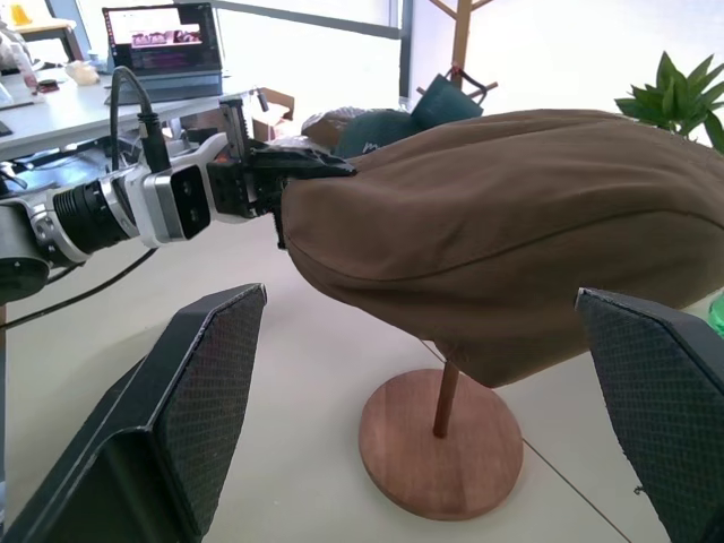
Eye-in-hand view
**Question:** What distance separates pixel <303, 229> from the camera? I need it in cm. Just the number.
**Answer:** 28.2

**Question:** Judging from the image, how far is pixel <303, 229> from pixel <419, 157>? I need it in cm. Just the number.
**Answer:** 8.5

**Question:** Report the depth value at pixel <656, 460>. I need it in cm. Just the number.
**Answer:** 7.4

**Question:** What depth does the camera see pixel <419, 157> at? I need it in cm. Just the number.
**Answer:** 28.1

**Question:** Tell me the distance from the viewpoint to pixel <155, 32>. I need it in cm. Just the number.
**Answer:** 127.6

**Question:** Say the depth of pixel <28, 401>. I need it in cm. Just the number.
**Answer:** 42.3

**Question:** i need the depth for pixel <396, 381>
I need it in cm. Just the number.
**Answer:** 43.0

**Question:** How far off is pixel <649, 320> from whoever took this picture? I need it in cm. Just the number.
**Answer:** 7.8

